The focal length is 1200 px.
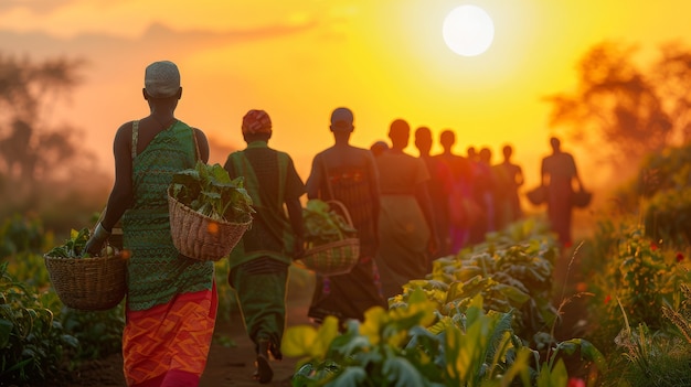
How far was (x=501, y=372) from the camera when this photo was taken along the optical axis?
5.92 m

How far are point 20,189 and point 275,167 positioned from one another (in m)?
49.6

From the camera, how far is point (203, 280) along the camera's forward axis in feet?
21.5

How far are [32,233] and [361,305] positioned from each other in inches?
339

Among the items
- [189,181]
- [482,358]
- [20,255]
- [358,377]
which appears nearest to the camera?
[358,377]

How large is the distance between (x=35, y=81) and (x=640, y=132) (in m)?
32.0

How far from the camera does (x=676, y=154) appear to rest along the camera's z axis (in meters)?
19.0

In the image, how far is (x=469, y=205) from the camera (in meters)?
15.4

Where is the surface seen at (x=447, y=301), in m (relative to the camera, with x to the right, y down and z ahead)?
(0.65, 0.68, 7.61)

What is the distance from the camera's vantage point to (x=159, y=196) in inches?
254

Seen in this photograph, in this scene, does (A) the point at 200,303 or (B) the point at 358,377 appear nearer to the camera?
(B) the point at 358,377

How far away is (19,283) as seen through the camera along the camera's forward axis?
762 centimetres

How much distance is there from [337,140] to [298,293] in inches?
279

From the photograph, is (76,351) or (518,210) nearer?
(76,351)

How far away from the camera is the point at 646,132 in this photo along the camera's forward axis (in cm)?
6122

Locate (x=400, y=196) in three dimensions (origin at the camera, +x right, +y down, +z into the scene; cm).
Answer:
(52, 3, 1148)

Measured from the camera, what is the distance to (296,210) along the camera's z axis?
30.3ft

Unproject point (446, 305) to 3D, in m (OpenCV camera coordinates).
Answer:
(0.59, 0.66, 7.01)

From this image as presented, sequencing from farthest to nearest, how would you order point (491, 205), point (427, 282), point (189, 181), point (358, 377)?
point (491, 205) > point (427, 282) > point (189, 181) > point (358, 377)

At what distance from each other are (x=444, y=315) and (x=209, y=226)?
1735 millimetres

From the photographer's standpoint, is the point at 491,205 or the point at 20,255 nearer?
the point at 20,255

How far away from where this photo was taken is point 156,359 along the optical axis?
651 centimetres

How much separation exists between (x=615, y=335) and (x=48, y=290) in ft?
14.5
